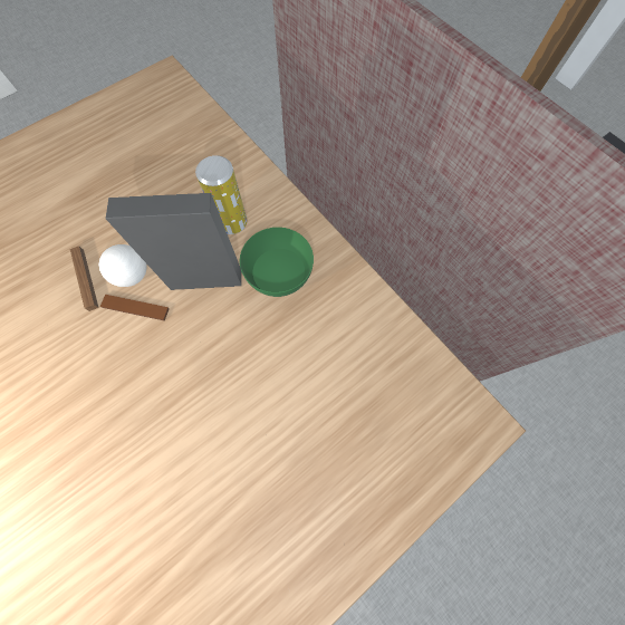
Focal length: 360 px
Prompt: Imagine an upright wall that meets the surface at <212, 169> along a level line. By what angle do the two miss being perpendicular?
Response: About 0°.

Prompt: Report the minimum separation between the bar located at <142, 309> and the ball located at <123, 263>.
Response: About 18 mm.

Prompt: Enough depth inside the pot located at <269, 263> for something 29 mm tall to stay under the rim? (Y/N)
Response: Y.

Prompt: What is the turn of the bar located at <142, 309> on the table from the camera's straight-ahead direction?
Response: About 79°.

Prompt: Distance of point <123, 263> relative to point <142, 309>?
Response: About 77 mm.

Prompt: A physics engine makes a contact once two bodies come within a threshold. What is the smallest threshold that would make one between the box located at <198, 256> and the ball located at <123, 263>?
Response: About 31 mm.

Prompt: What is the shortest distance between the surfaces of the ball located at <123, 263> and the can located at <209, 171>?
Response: About 128 mm.

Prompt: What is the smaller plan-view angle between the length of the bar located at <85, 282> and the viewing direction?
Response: About 25°.

